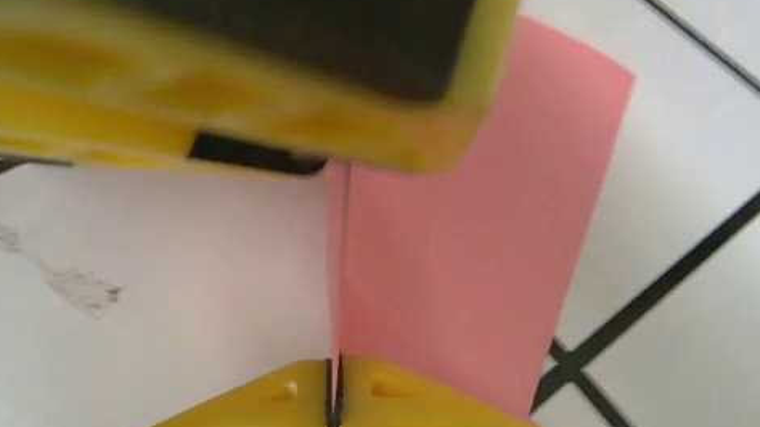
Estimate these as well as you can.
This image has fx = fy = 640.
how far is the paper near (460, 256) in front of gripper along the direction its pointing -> 43 mm
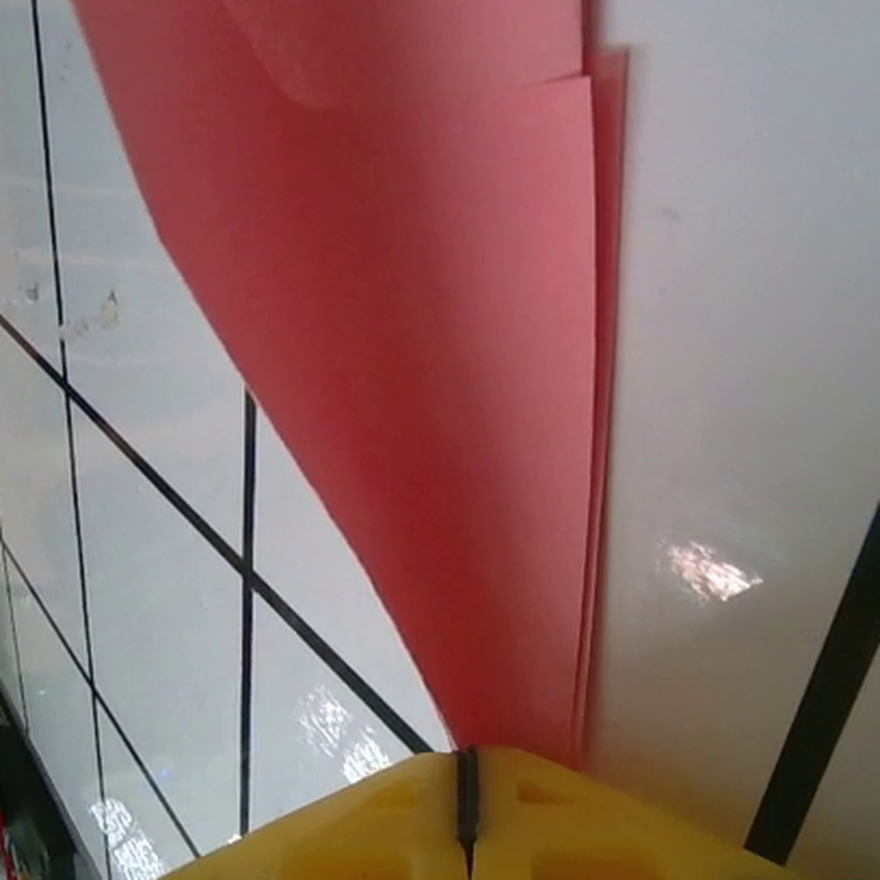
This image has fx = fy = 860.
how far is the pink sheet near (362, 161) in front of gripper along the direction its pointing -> 31 mm
